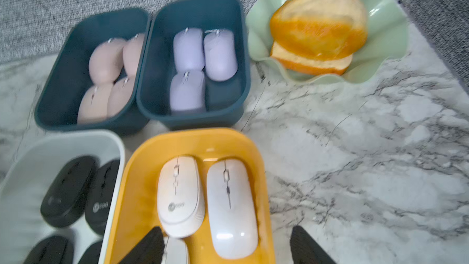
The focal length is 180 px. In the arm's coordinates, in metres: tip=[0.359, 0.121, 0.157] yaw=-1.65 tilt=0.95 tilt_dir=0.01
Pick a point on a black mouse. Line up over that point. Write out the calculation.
Black mouse: pixel (63, 202)
Where the gripper would land: (242, 239)
Gap right in the picture: about -0.242 m
Gap up in the picture: about 0.039 m
Picture right, in the arm's axes = (cos(yaw), sin(yaw)) = (cos(-1.65), sin(-1.65)) = (-0.079, -0.997)
Picture up, in the arm's axes = (-sin(yaw), cos(yaw)) = (0.997, -0.079)
Move = gap right * picture right + gap up * picture up = -0.242 * (-0.079, -0.997) + 0.039 * (0.997, -0.079) = (0.058, 0.238) m
New position = tip + move = (0.359, 0.121) + (0.058, 0.238) = (0.417, 0.359) m
Distance to move = sqrt(0.058^2 + 0.238^2) = 0.245 m
Lined up already (within 0.02 m)? 0.245 >= 0.02, so no
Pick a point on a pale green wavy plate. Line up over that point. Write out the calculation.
Pale green wavy plate: pixel (385, 46)
Where the gripper would land: (242, 239)
Gap right in the picture: about 0.214 m
Gap up in the picture: about 0.229 m
Picture right, in the arm's axes = (cos(yaw), sin(yaw)) = (cos(-1.65), sin(-1.65)) = (-0.079, -0.997)
Picture up, in the arm's axes = (-sin(yaw), cos(yaw)) = (0.997, -0.079)
Move = gap right * picture right + gap up * picture up = 0.214 * (-0.079, -0.997) + 0.229 * (0.997, -0.079) = (0.211, -0.231) m
New position = tip + move = (0.359, 0.121) + (0.211, -0.231) = (0.570, -0.110) m
Distance to move = sqrt(0.211^2 + (-0.231)^2) = 0.313 m
Lined up already (within 0.02 m)? 0.313 >= 0.02, so no
